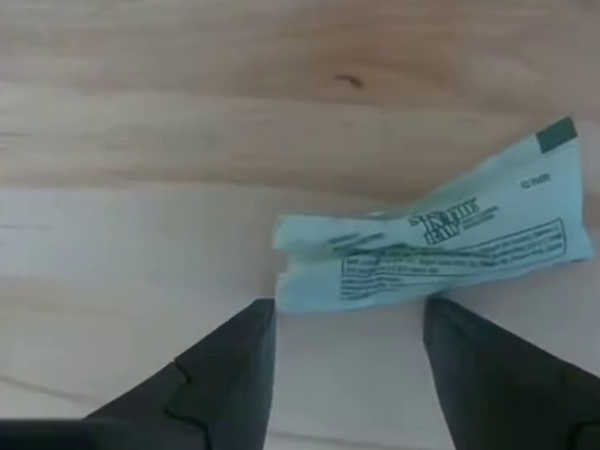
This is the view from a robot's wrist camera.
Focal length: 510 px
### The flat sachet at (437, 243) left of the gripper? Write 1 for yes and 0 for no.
0

